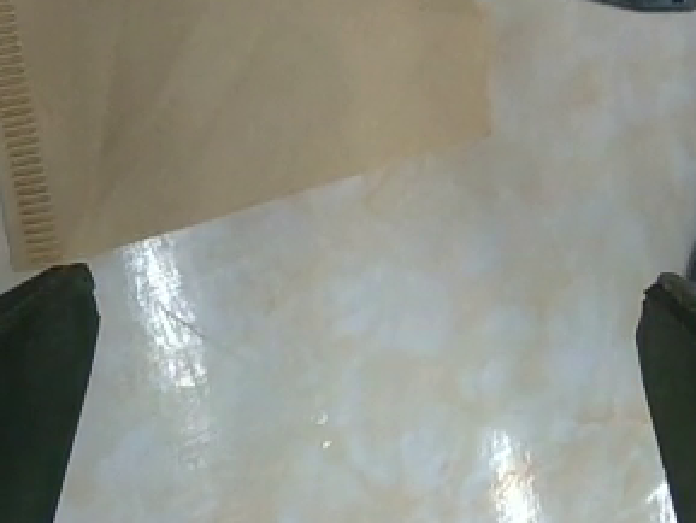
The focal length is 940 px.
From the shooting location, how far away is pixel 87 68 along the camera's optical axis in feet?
0.585

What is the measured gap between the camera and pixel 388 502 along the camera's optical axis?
250 mm

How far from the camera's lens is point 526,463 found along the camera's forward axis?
0.919ft

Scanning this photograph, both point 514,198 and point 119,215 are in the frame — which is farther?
point 514,198

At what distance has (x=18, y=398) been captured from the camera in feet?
0.396

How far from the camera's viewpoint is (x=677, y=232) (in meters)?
0.310

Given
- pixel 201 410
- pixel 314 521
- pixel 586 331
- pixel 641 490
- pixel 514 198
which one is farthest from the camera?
pixel 641 490

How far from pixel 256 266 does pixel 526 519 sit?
12.5 centimetres

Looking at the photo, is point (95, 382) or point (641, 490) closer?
point (95, 382)

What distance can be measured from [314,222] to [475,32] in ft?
0.192

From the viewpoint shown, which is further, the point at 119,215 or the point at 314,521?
the point at 314,521

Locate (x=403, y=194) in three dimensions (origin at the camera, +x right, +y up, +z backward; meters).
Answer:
(0.014, 0.017, -0.238)

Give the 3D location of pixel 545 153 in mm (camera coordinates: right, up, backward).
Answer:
(56, 31, -267)

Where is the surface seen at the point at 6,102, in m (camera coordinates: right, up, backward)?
(-0.064, 0.030, -0.175)

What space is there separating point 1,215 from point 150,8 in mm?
49

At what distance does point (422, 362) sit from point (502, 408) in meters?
0.035

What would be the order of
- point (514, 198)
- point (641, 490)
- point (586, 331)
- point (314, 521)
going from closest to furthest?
1. point (314, 521)
2. point (514, 198)
3. point (586, 331)
4. point (641, 490)

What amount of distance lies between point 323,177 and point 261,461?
0.223ft

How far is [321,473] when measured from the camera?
23.5cm

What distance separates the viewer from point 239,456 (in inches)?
8.68

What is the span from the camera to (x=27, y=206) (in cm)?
18.0

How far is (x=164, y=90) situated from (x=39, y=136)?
0.026 metres

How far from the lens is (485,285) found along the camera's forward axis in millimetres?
260
